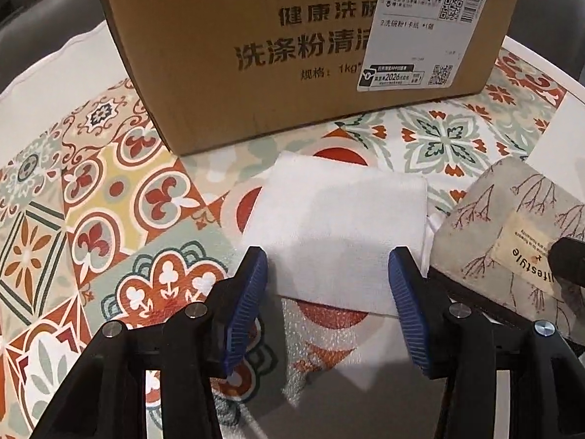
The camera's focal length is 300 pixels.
Range to the white cloth seen at (326, 221) in centimetres? Return JSON.
=> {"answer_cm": 13.6}
Would you mind estimating how wide the white cloth seen at (326, 221) is in centimetres? Return JSON.
=> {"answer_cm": 8.1}
please estimate depth for the grey pouch seen at (494, 243)
[centimetres] Return JSON.
=> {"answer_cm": 11.3}
